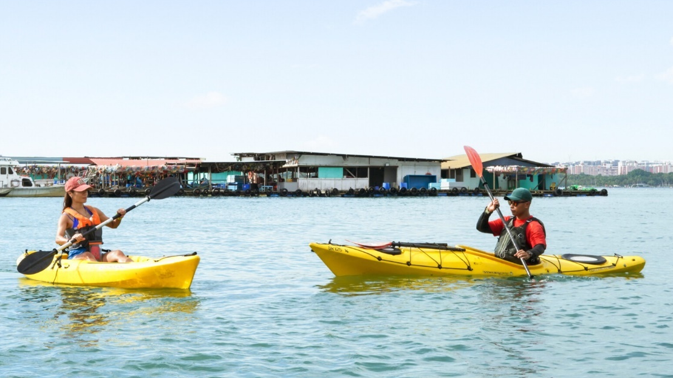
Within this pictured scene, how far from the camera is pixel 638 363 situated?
23.4 ft

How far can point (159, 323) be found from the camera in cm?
876

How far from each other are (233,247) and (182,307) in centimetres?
971

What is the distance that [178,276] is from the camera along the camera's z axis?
1067 cm

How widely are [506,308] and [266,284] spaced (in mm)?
4360

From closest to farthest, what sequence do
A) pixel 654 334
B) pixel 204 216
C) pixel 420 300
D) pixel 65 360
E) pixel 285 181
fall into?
pixel 65 360, pixel 654 334, pixel 420 300, pixel 204 216, pixel 285 181

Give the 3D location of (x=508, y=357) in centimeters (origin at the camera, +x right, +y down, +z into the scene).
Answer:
(180, 177, 740)

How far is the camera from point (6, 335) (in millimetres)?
8052

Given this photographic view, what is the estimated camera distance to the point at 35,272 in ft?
37.2

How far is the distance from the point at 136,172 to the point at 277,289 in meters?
55.6

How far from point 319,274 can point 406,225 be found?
15.7 meters

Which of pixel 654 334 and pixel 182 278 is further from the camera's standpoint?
pixel 182 278

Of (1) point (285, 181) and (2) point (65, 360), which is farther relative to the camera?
(1) point (285, 181)

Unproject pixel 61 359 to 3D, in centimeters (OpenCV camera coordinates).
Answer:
(-281, 174, 703)

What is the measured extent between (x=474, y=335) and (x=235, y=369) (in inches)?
121

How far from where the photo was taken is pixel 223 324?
345 inches

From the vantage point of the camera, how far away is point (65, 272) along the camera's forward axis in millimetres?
11054

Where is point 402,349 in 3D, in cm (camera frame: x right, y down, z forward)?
(71, 174, 761)

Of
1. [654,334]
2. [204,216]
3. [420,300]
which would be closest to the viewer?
[654,334]

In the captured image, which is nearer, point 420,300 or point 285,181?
point 420,300

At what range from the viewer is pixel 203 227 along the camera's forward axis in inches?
1103

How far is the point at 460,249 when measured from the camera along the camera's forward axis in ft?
41.0

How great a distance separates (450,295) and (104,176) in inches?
2372
